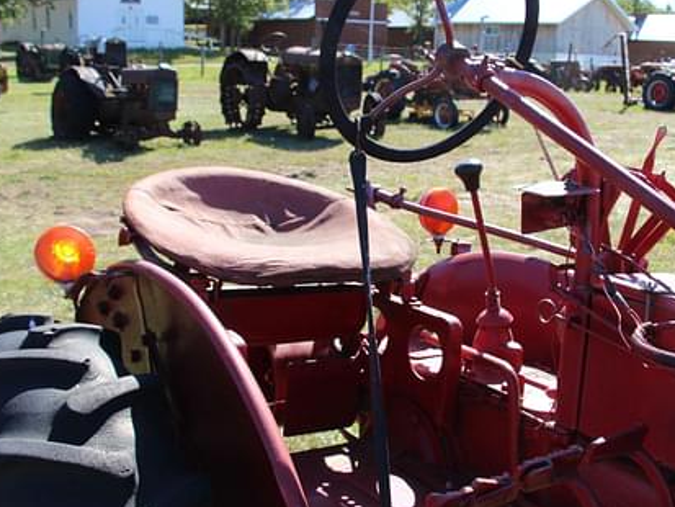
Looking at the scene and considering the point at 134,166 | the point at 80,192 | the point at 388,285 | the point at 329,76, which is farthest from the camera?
the point at 134,166

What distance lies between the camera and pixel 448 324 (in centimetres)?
246

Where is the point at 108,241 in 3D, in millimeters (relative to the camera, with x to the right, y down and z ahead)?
(-1758, -96, 7161)

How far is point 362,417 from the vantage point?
293 centimetres

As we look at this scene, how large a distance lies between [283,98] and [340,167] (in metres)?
3.74

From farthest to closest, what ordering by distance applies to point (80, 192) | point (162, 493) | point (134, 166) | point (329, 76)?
point (134, 166)
point (80, 192)
point (329, 76)
point (162, 493)

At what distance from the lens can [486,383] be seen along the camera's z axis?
2477mm

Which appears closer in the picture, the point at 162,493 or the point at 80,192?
the point at 162,493

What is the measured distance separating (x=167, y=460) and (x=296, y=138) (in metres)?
12.5

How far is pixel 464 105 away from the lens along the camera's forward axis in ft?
68.0

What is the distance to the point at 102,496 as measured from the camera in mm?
1723

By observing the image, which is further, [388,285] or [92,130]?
[92,130]

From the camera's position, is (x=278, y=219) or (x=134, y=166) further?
(x=134, y=166)

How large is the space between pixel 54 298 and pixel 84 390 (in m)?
3.79

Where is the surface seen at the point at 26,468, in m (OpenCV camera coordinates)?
(-0.57, 0.39, 1.72)

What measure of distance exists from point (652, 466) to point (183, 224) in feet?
4.86

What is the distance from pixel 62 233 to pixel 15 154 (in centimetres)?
983

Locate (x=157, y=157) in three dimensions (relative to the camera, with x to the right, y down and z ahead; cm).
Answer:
(-229, -122, 1181)

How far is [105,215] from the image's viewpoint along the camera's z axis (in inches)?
325

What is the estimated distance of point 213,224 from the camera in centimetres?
285

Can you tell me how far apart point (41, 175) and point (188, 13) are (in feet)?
173

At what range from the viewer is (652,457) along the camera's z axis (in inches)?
77.6

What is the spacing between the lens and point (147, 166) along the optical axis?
11.1 meters
